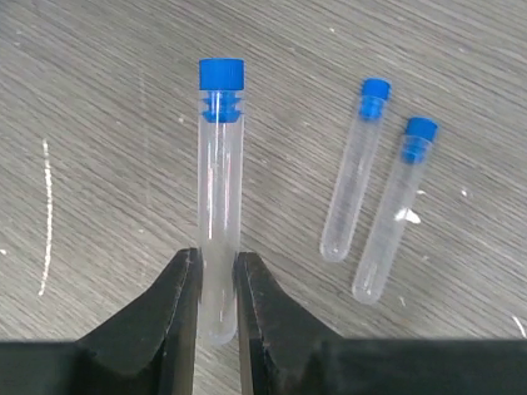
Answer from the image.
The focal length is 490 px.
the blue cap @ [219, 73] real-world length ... 1.2 cm
